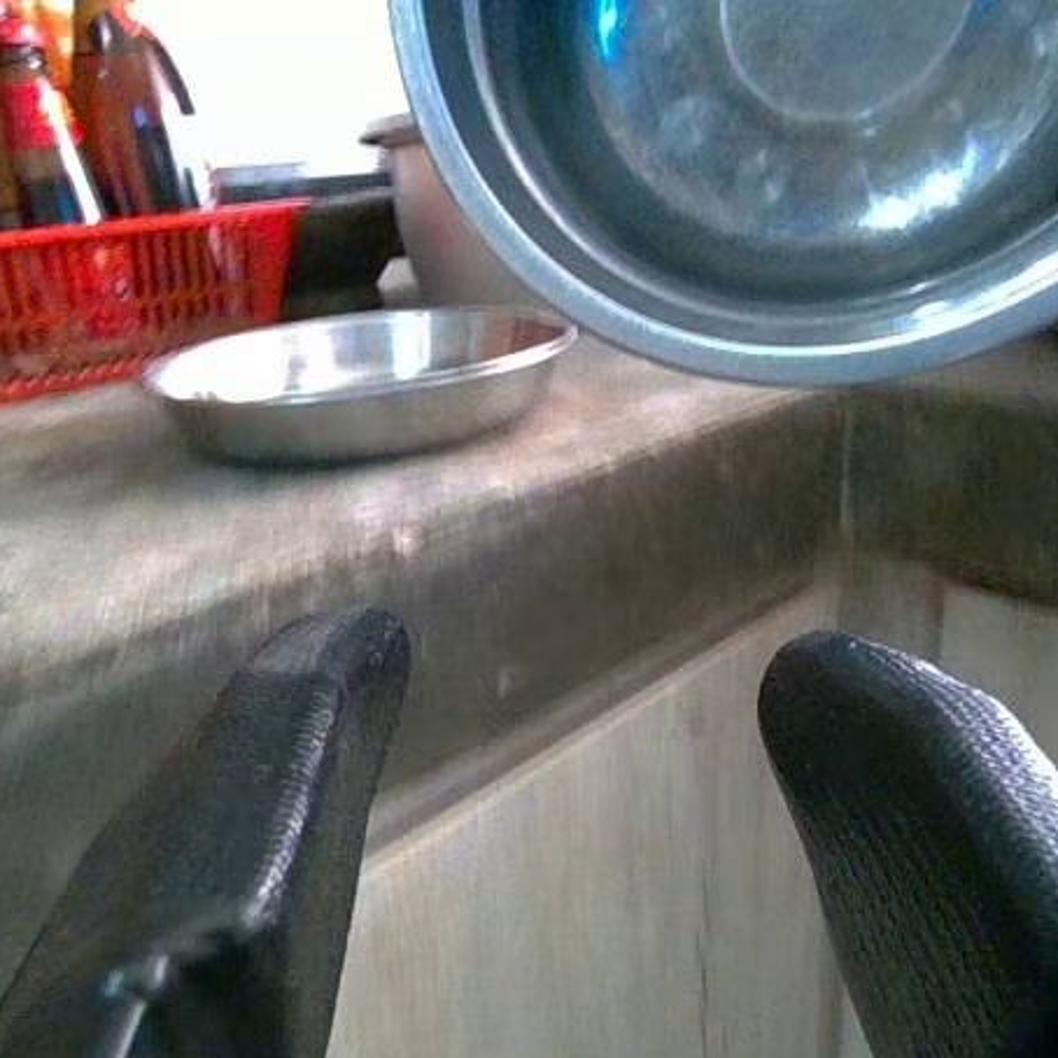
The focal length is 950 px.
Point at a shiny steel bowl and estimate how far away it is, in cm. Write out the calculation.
Pixel: (450, 378)
Opposite edges: (169, 407), (553, 364)
Span in the image = sqrt((553 - 169)^2 + (407 - 364)^2) = 386 px
True span ≈ 14.0 cm
Distance from the camera = focal length * true span / span in the image = 950 * 14.0 / 386 = 34.5 cm
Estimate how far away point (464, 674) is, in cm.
29.6
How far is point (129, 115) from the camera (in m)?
0.55
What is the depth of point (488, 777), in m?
0.32
